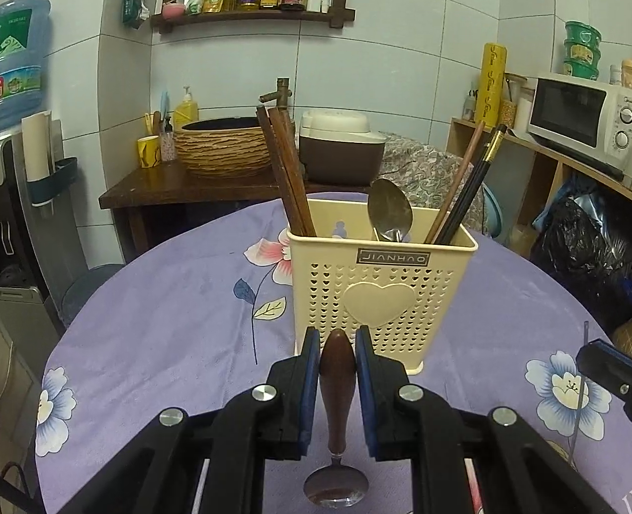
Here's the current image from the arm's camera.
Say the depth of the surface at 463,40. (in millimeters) 968 mm.
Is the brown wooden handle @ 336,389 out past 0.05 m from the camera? Yes.
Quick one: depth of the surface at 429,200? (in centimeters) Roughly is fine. 81 cm.
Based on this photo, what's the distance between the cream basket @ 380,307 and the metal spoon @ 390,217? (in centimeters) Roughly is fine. 8 cm.
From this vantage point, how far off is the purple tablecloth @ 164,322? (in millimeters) 328 mm.
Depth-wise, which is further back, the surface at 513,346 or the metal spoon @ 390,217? The surface at 513,346.
